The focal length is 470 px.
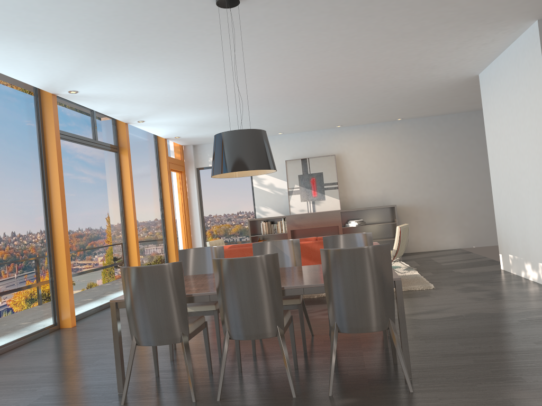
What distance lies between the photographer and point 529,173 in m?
6.04

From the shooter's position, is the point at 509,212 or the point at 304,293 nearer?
the point at 304,293

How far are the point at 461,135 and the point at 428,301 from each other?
255 inches

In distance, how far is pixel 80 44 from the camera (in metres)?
4.76

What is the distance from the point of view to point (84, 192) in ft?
23.8

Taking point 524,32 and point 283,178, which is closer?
point 524,32

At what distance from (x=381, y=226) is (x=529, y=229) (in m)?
4.89

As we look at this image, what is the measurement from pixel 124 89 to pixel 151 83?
44 centimetres

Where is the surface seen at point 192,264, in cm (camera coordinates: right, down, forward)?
(-80, 67, 481)

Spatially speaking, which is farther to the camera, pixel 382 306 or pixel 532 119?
pixel 532 119

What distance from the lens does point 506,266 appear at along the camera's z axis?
23.7 ft

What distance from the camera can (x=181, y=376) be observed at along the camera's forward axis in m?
3.80

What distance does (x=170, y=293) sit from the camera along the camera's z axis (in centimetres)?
331

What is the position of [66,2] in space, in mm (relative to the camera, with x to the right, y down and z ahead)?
(-1685, -1625, 3875)

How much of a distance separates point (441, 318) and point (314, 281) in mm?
2055

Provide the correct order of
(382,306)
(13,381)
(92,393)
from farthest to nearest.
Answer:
(13,381) → (92,393) → (382,306)

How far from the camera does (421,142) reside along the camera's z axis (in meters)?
11.1

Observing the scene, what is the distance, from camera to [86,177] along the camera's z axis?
7359 mm

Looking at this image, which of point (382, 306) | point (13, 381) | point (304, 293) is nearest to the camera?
point (382, 306)

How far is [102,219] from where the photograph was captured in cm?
772

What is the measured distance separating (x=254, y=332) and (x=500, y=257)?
5635 mm

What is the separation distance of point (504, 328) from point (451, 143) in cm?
748

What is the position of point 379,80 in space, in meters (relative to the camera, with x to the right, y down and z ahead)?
(1.70, -1.85, 7.34)
